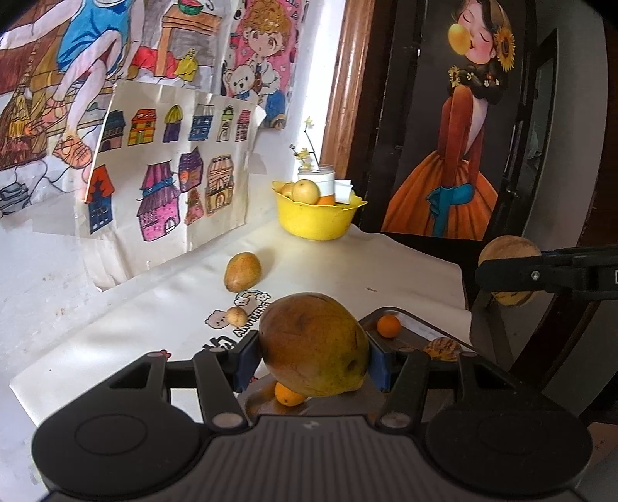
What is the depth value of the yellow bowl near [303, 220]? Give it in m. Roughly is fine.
Its depth is about 0.60 m.
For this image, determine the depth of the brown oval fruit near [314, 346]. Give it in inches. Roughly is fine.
It's about 5 in away.
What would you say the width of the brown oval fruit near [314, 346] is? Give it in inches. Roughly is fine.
Around 2 in, I'd say.
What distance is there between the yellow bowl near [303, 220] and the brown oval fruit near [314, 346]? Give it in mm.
Estimated: 498 mm.
